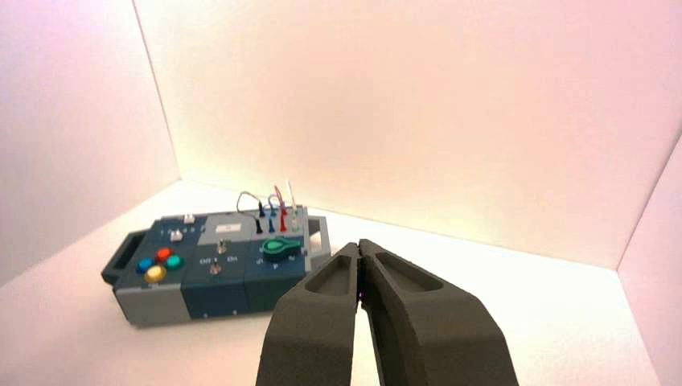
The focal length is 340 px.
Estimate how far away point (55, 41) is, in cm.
69.3
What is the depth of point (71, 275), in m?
0.70
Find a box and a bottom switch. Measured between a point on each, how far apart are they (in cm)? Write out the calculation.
Box: at (212, 293), depth ≈ 55.2 cm
Bottom switch: at (215, 268), depth ≈ 57.8 cm
Difference in the image plane ≈ 3.5 cm
Depth difference = 57.8 - 55.2 = 2.6 cm
Distance = sqrt(difference in the image plane^2 + depth difference^2) = sqrt(3.5^2 + 2.6^2) = 4.4 cm
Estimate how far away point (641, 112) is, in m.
0.54
